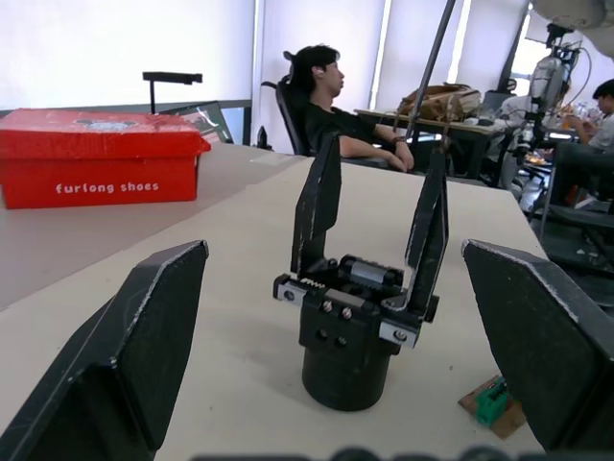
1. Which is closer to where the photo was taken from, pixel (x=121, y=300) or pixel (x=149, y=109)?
pixel (x=121, y=300)
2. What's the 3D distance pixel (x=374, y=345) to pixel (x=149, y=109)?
110.9 centimetres
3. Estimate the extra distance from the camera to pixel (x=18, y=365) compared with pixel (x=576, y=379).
15.0 centimetres
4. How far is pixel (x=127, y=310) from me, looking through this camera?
6.5 centimetres
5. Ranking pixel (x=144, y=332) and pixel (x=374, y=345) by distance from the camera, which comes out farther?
pixel (x=374, y=345)
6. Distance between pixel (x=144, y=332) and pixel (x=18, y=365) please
20.8 centimetres
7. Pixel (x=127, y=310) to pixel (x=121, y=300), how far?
0.4 centimetres
